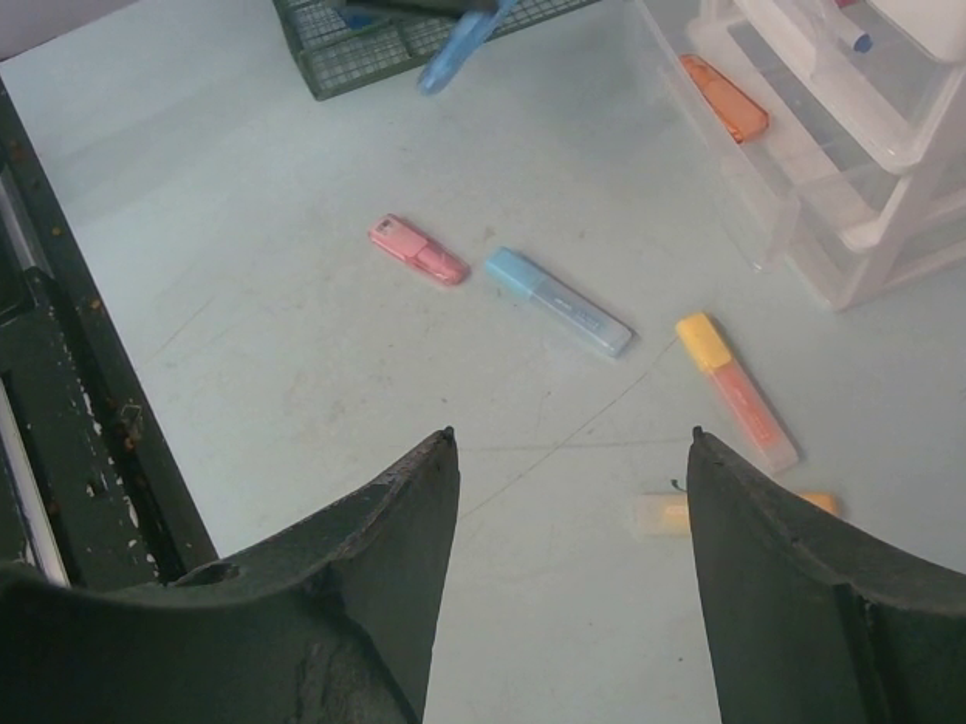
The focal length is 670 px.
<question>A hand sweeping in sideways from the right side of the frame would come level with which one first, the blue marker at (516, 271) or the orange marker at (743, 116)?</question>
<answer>The orange marker</answer>
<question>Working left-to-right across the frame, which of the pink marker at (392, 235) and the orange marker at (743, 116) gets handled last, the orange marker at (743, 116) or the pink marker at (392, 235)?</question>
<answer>The orange marker</answer>
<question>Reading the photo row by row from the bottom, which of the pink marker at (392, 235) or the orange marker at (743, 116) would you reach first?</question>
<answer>The pink marker</answer>
